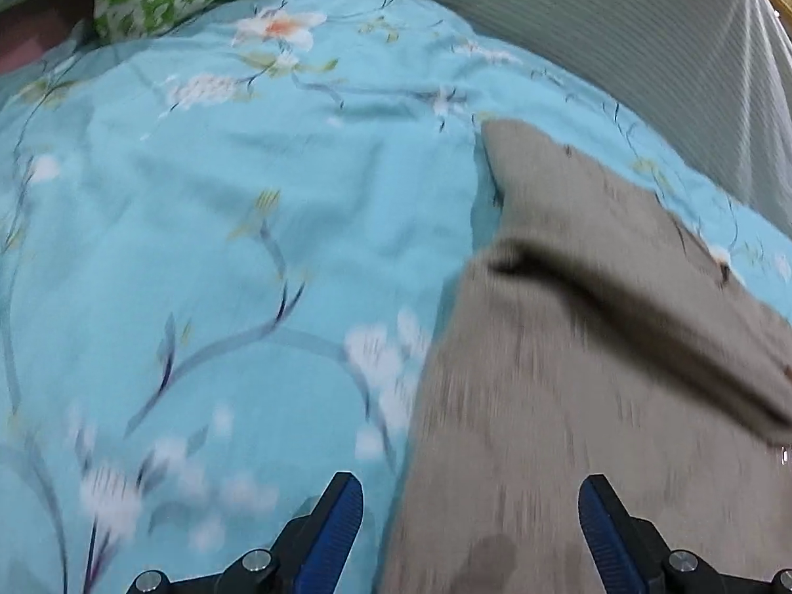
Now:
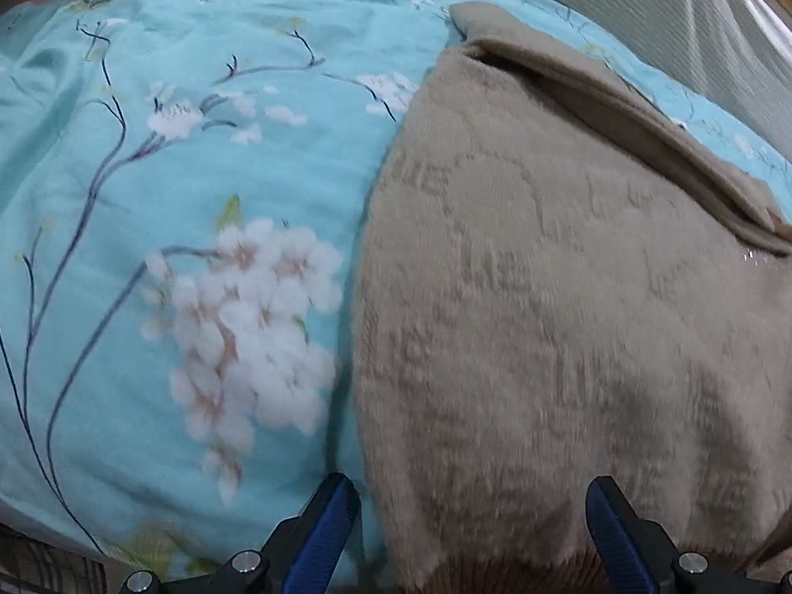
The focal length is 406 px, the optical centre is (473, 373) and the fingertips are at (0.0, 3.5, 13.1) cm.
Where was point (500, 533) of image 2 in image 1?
out of view
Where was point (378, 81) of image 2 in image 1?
[375, 347]
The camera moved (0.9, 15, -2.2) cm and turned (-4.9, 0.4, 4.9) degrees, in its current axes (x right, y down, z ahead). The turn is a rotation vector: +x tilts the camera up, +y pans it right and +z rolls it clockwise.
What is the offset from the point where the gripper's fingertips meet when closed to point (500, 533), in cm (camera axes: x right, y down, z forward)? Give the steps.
Same point in image 1: out of view, so can't triangulate
Depth by eye: about 11.9 cm
Right of the camera: about 0.9 cm
Down from the camera: about 5.0 cm
From the fingertips = (right, down, depth) - fingertips = (0.9, 5.0, 11.9) - (0.0, 3.5, 13.1) = (0.9, 1.5, -1.2) cm
Between the fingers? maybe
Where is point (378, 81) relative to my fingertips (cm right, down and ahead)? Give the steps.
Same point in image 1: (375, 347)
Lens distortion: too large to triangulate
Depth by eye: about 17.8 cm
Right of the camera: about -5.2 cm
Down from the camera: about -16.3 cm
From the fingertips = (right, down, depth) - fingertips = (-5.2, -16.3, 17.8) - (0.0, 3.5, 13.1) = (-5.2, -19.8, 4.7) cm
Between the fingers? no
